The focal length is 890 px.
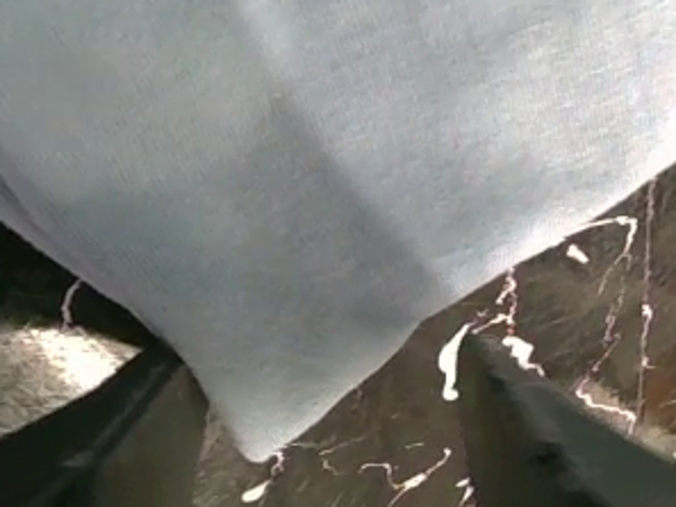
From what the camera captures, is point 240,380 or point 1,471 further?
point 240,380

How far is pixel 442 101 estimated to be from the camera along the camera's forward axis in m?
0.116

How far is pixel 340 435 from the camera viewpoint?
0.202m

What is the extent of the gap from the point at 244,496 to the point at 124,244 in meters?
0.101

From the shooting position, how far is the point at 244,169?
0.110 meters

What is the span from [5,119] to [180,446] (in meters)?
0.053

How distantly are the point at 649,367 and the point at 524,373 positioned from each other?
178 millimetres

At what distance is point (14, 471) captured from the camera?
0.276 ft

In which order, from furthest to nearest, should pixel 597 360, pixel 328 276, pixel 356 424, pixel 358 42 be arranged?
pixel 597 360, pixel 356 424, pixel 328 276, pixel 358 42

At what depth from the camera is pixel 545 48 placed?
0.383 feet

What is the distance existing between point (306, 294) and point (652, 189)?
11.0 centimetres

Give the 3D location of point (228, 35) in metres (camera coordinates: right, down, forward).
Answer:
(-0.012, -0.024, 0.098)

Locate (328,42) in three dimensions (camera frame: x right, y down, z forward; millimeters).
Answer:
(-1, -25, 104)

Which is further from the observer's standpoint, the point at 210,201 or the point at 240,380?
the point at 240,380

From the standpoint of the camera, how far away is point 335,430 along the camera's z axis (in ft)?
0.652

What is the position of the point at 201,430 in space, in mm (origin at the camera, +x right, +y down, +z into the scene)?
(-22, 28, 142)

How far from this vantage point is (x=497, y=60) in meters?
0.116

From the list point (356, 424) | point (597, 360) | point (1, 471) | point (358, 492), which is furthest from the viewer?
point (597, 360)

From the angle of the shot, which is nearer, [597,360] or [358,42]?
[358,42]

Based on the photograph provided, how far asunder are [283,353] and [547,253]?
0.086 metres

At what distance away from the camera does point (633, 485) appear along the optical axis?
8.3 centimetres

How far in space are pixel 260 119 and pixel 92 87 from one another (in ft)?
0.069

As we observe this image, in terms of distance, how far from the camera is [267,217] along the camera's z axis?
0.383 ft
